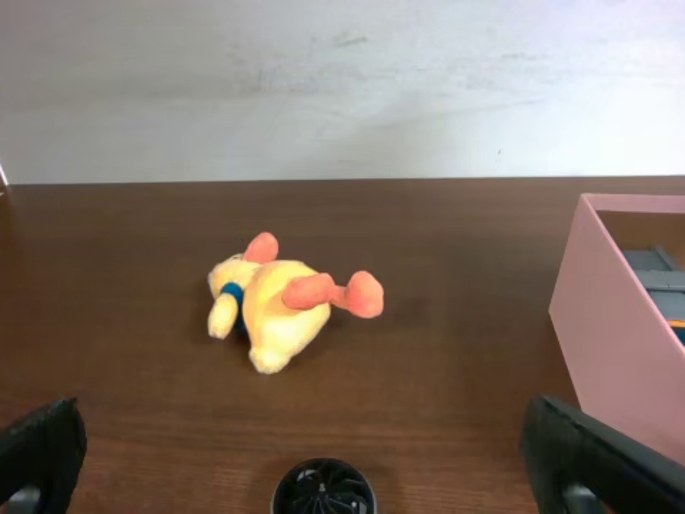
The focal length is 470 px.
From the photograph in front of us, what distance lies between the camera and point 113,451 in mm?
279

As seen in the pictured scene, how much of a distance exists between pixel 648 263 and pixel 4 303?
0.534 m

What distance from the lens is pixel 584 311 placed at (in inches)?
12.18

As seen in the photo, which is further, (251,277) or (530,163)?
(530,163)

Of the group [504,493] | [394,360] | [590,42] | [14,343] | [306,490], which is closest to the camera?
[306,490]

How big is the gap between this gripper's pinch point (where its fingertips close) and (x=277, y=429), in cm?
21.5

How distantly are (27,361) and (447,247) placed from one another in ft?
1.270

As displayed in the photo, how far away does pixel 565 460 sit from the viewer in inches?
3.29

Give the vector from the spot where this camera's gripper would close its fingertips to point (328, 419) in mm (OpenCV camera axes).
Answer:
(-1, 71, 205)

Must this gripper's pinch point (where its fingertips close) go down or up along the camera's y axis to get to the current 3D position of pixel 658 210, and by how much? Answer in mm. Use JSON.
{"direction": "up", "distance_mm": 65}

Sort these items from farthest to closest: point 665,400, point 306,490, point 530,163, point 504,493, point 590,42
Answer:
point 530,163
point 590,42
point 504,493
point 306,490
point 665,400

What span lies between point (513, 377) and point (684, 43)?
44.6 cm

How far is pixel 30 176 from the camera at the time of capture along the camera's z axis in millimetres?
658

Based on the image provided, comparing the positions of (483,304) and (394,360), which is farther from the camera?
(483,304)

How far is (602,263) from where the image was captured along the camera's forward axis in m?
0.286

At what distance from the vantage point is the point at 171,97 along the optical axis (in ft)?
1.920

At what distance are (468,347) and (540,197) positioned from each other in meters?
0.284

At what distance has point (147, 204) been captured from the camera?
0.586 metres

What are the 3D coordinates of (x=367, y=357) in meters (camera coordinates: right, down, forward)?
(0.018, 0.074, 0.346)

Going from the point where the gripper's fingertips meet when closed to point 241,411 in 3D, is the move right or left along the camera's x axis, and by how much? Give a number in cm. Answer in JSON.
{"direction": "left", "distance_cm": 5.9}

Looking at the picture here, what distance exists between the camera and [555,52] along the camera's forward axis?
536mm

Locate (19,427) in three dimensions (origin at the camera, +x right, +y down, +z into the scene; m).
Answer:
(-0.054, 0.029, 0.073)

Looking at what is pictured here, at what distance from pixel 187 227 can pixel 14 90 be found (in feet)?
1.090

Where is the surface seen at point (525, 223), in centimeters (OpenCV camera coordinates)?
(19.5, -3.6, 51.1)

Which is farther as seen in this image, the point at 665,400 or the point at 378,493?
the point at 378,493

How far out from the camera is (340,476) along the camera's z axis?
0.239 m

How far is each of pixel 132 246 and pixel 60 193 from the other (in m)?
0.229
